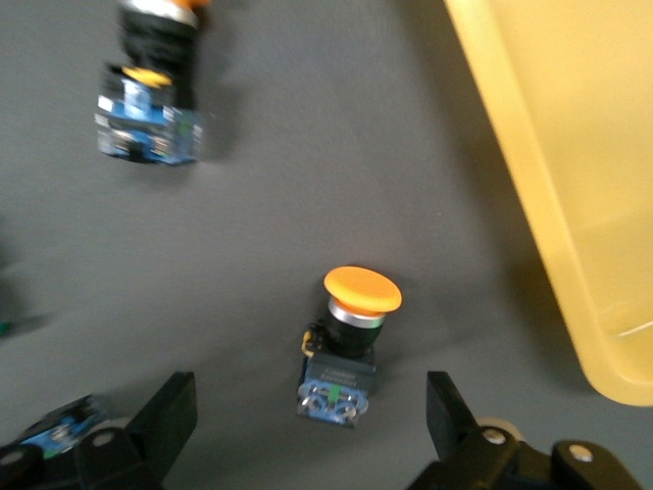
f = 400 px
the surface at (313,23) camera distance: 7 in
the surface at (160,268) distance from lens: 8 in
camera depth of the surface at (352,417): 8 in
